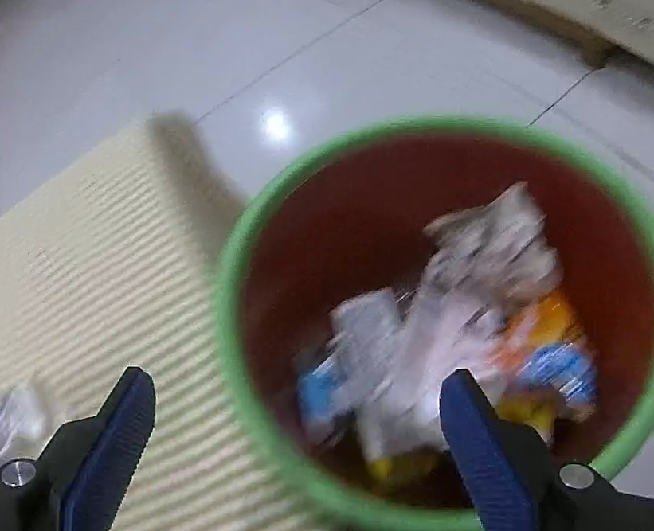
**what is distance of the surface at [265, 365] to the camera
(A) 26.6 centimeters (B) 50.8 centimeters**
A

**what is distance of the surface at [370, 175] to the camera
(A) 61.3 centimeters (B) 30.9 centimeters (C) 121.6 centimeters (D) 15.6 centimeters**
B

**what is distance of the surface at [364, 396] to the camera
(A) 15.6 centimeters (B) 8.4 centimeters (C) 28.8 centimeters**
C

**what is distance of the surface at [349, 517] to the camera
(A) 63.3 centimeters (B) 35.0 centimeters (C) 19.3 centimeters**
C

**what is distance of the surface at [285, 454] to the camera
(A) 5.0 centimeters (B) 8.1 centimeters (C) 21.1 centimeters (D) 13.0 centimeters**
C

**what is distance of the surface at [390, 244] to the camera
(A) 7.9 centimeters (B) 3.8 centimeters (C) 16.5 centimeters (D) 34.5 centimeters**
D

